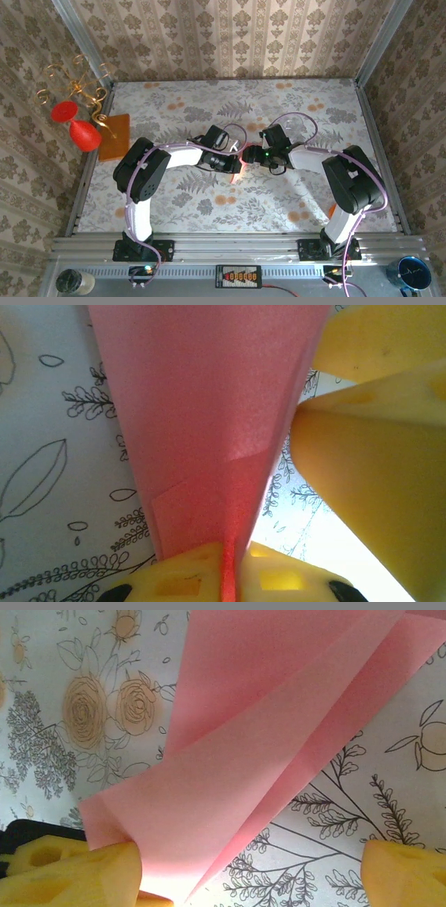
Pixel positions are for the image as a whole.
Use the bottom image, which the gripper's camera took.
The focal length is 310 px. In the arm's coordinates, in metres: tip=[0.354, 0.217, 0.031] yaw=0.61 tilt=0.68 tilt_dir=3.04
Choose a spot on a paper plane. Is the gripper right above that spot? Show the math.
Paper plane: at (308, 716)
Where the gripper would land: (278, 838)
Gap right in the image ≈ 0.016 m
Gap up in the image ≈ 0.042 m
Image right, in the arm's axes = (cos(yaw), sin(yaw)) = (cos(0.61), sin(0.61)) = (0.820, 0.573)
Image up, in the arm's axes = (-sin(yaw), cos(yaw)) = (-0.573, 0.820)
Move = gap right * image right + gap up * image up = 0.016 * (0.820, 0.573) + 0.042 * (-0.573, 0.820) = (-0.011, 0.044) m
Goal = tip + move = (0.354, 0.217) + (-0.011, 0.044) = (0.343, 0.261) m
Length of the move = sqrt((-0.011)^2 + 0.044^2) = 0.045 m
Lined up (within 0.02 m)? 0.045 >= 0.02, so no
